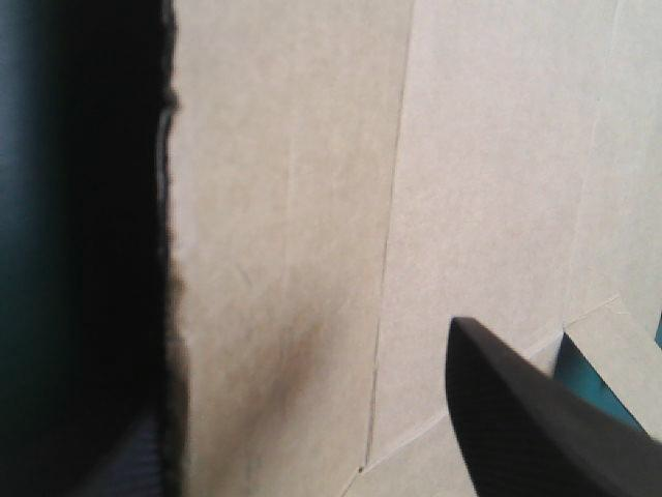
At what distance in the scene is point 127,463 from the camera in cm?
7.1

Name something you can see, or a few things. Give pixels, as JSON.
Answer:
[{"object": "board", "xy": [310, 206]}]

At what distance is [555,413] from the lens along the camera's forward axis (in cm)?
7.8

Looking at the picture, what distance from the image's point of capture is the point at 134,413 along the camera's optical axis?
7.9 cm

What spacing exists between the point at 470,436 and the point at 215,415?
5.2cm

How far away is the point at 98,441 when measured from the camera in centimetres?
7.1

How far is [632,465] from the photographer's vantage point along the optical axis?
0.063 metres

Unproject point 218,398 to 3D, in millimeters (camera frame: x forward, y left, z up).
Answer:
(108, 23, -37)

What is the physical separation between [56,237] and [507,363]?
3.31 inches

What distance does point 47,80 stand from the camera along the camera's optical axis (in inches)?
3.36

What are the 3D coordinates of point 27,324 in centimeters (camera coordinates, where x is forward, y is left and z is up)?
(9.1, 5.3, -1.8)

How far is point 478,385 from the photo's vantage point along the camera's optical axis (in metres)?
0.098

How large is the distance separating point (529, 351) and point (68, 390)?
0.760ft

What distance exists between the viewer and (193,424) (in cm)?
10.0
